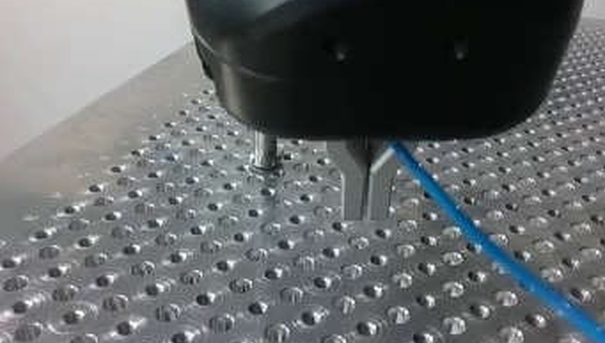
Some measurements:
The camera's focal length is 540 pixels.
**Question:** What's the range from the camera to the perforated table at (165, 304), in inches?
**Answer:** Looks like 8 inches.

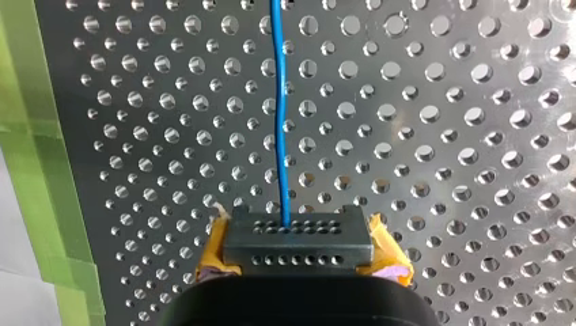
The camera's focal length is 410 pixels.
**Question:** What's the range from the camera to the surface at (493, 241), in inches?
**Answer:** Looks like 8 inches.

